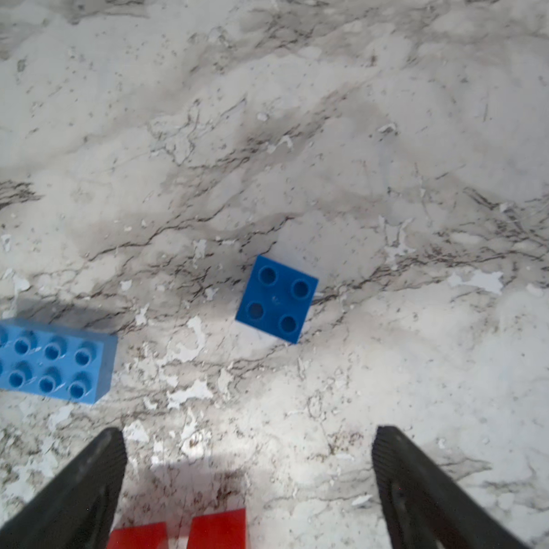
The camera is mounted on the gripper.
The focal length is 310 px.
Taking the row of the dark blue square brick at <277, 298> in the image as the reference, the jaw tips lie below it.
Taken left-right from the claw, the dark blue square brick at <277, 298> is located 0.6 in right.
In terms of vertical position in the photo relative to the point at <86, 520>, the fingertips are further up.
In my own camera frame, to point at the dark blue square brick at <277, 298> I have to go up.
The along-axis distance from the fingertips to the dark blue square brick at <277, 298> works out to 2.4 in.
